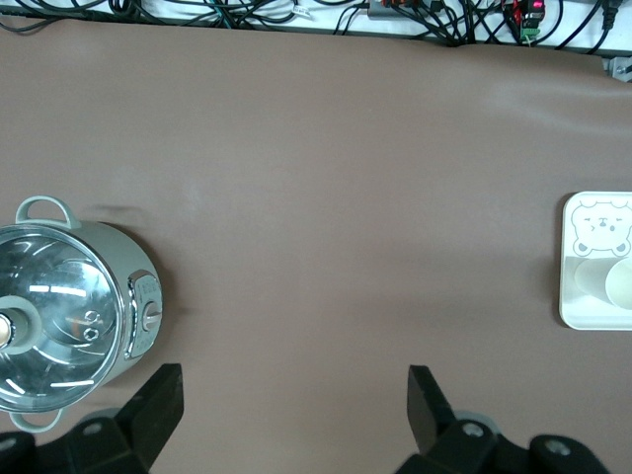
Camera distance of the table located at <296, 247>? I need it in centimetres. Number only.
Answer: 61.2
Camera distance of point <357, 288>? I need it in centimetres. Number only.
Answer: 61.4
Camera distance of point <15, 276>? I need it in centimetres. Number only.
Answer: 52.0
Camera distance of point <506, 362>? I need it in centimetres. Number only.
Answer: 61.8
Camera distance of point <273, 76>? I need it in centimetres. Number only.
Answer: 60.2
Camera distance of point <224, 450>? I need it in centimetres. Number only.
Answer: 62.2
